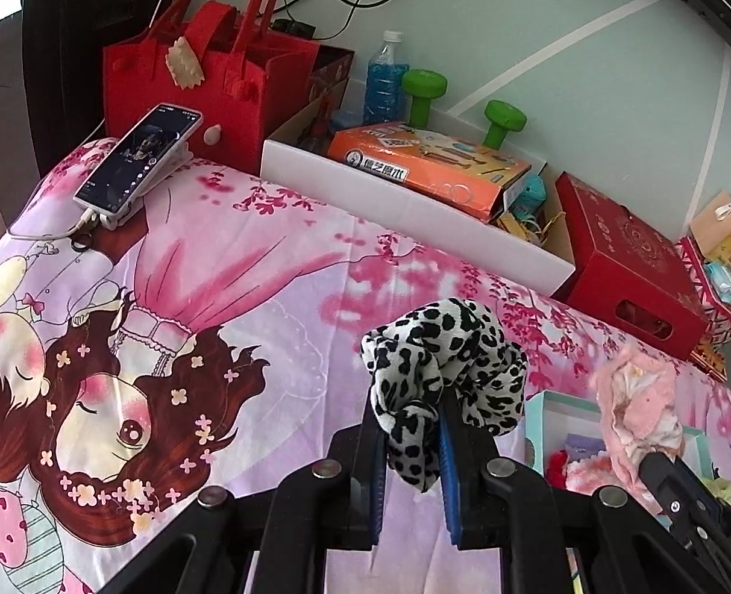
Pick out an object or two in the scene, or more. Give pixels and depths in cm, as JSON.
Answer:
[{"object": "phone", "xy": [137, 162], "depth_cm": 32.1}, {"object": "pink cartoon bedsheet", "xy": [264, 275], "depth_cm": 32.5}, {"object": "red bag", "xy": [192, 70], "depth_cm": 36.2}, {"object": "black-and-white spotted scrunchie", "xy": [445, 359], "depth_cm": 11.3}]

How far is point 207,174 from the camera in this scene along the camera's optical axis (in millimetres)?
390

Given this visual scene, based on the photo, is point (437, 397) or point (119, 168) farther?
point (119, 168)

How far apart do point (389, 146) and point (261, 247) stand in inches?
8.60

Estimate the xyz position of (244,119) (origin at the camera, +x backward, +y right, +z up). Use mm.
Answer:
(-390, -149, 210)

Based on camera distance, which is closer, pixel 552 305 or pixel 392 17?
pixel 552 305

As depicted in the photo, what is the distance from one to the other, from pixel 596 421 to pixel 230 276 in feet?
1.262

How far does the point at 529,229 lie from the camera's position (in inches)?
21.03

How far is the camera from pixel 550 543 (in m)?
0.047

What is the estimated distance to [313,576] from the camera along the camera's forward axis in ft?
0.151

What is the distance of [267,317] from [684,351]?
70.0 cm

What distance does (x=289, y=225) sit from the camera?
1.215 feet

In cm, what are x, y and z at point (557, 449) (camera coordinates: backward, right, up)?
(-28.5, 17.3, -14.0)

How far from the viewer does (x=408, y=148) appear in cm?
44.5

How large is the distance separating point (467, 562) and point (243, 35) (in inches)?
21.90

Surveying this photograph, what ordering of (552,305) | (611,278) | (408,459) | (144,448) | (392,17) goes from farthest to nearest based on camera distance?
(392,17) → (611,278) → (552,305) → (144,448) → (408,459)

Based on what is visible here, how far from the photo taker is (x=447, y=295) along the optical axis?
0.370m

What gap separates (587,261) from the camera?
0.456 m
